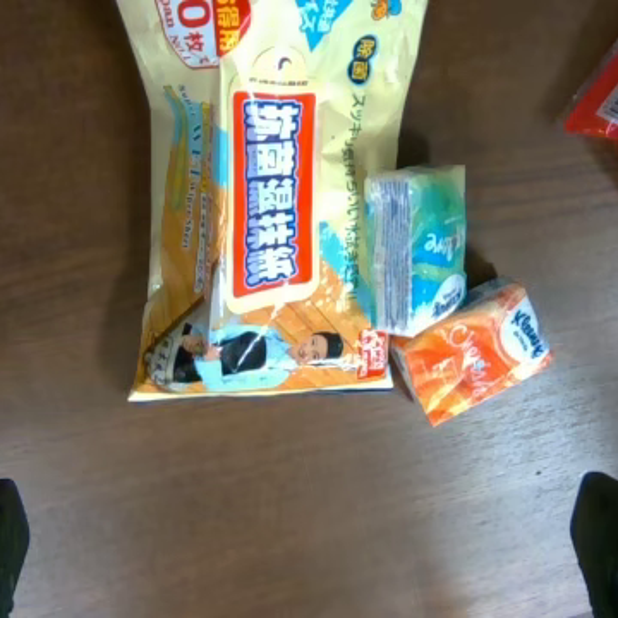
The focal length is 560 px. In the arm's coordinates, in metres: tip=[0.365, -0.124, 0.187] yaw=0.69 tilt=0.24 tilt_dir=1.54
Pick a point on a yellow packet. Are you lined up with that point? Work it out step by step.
Yellow packet: pixel (277, 76)
Where the gripper would land: (245, 290)
Offset right in the image ~ 0.014 m
Offset up in the image ~ 0.086 m
Image right, in the arm's axes = (cos(yaw), sin(yaw)) = (cos(0.69), sin(0.69)) = (0.771, 0.637)
Image up, in the arm's axes = (-sin(yaw), cos(yaw)) = (-0.637, 0.771)
Move = offset right * image right + offset up * image up = 0.014 * (0.771, 0.637) + 0.086 * (-0.637, 0.771) = (-0.044, 0.075) m
Goal = tip + move = (0.365, -0.124) + (-0.044, 0.075) = (0.321, -0.049) m
Distance to move = sqrt((-0.044)**2 + 0.075**2) = 0.087 m
Lined up (within 0.02 m)? 0.087 >= 0.02, so no
